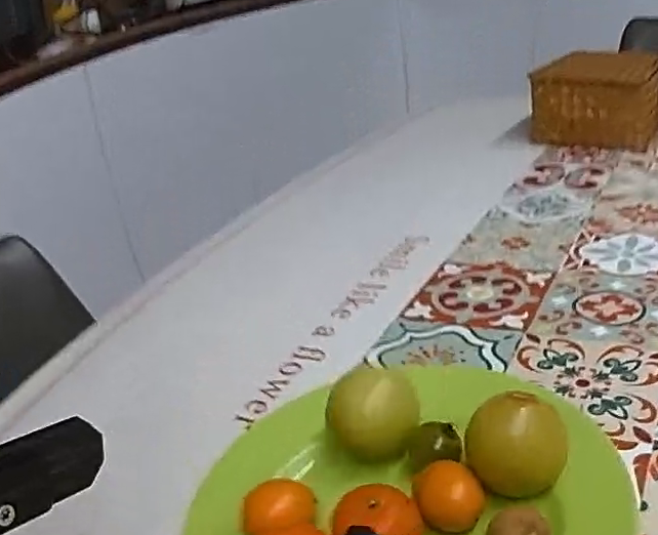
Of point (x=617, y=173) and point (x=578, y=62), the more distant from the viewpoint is point (x=578, y=62).
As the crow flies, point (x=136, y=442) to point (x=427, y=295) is 24.4 centimeters.
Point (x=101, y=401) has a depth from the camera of 46.2 centimeters.
